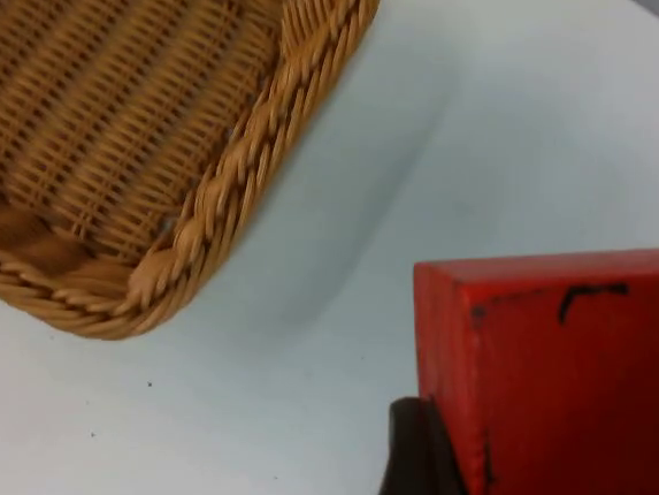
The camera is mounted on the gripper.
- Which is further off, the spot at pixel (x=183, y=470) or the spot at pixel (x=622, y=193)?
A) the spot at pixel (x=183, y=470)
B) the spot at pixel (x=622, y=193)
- B)
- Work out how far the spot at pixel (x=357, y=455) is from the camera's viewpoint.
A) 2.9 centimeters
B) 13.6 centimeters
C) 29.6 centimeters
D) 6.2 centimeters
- C)
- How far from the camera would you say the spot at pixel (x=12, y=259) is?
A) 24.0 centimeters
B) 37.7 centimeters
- A)
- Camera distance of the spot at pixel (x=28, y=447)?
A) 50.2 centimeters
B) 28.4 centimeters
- B)
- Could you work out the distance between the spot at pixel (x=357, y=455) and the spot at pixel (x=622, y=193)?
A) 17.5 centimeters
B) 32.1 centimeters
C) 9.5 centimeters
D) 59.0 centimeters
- A)
